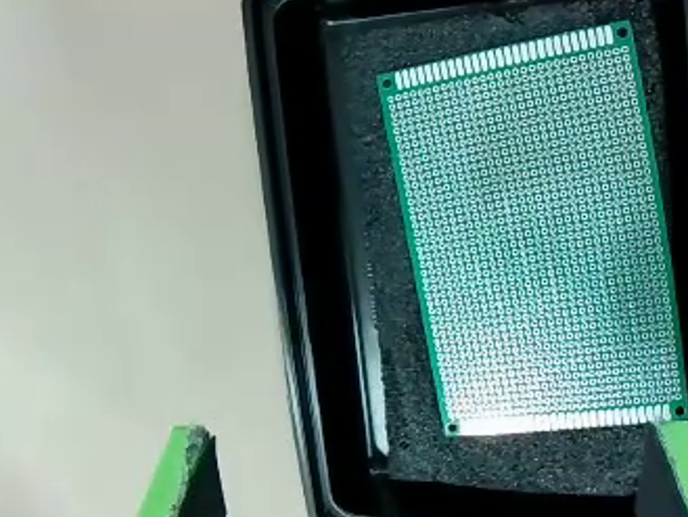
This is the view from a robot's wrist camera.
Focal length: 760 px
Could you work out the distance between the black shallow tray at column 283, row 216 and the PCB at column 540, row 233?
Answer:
7.9 centimeters
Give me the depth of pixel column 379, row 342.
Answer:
25.2 centimeters
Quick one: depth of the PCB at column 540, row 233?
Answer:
21.7 centimeters
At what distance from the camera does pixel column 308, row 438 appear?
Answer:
24.8 centimeters
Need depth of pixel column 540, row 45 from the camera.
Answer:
20.5 centimeters
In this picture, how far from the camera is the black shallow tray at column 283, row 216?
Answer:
23.5 centimeters
